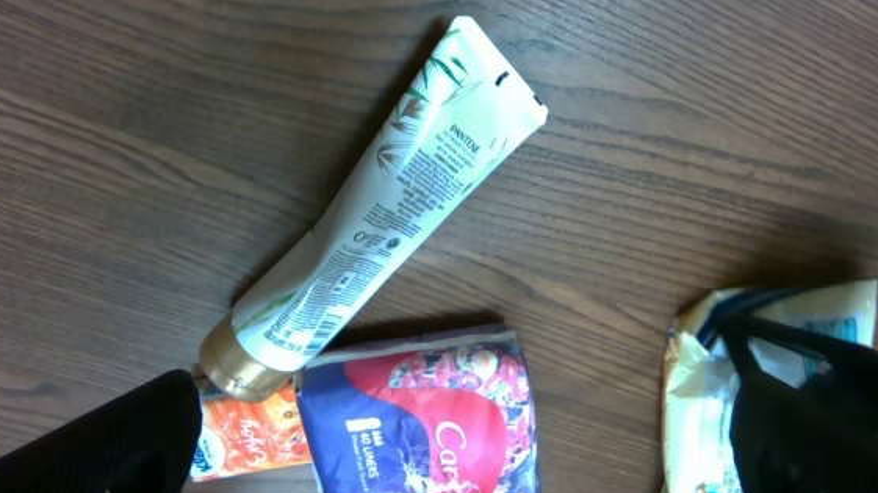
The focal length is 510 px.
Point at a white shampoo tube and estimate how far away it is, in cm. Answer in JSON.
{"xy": [470, 111], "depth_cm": 23.3}
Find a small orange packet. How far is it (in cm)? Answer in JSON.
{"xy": [254, 440], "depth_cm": 28.4}
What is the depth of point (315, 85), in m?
0.253
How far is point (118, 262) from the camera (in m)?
0.274
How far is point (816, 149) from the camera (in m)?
0.288
